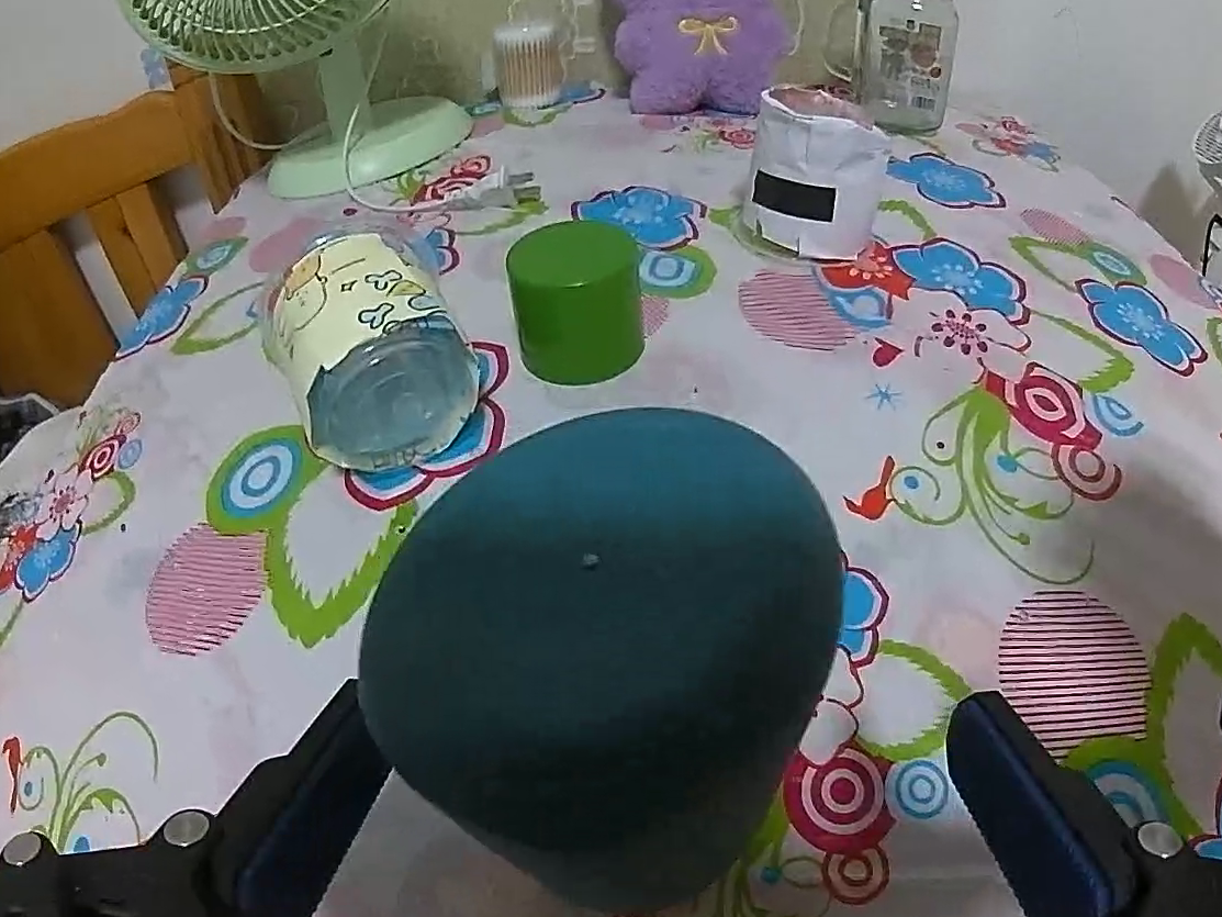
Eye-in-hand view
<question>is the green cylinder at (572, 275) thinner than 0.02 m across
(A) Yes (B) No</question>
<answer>(B) No</answer>
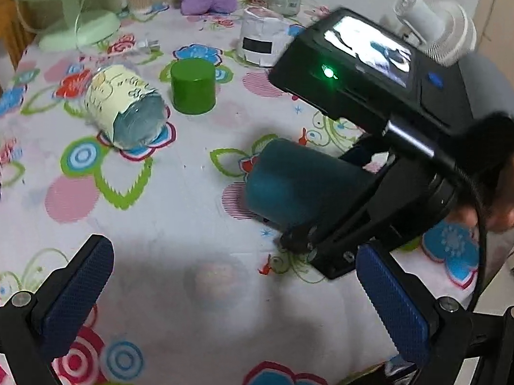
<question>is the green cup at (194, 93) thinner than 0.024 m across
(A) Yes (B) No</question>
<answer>(B) No</answer>
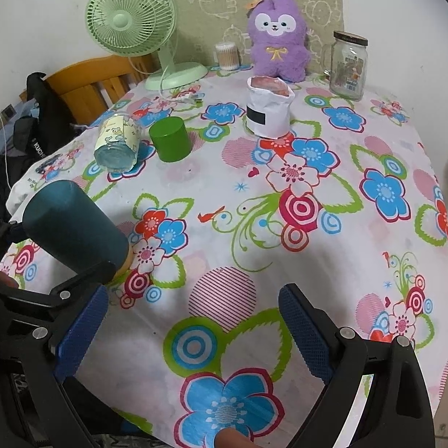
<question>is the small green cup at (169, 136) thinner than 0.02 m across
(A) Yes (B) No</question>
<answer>(B) No</answer>
